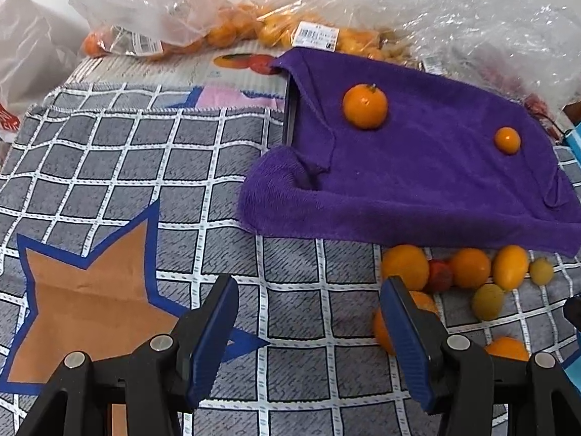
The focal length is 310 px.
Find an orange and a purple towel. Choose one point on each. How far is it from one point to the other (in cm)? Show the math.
Orange: pixel (364, 103), depth ≈ 26.8 cm
Purple towel: pixel (428, 179), depth ≈ 26.8 cm
Gap in the image plane ≈ 9.0 cm
Depth gap = 26.8 - 26.8 = 0.0 cm
Distance = sqrt(gap in the image plane^2 + depth gap^2) = sqrt(9.0^2 + 0.0^2) = 9.0 cm
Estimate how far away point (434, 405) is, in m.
0.061
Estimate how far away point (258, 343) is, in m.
0.164
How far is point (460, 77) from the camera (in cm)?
36.2
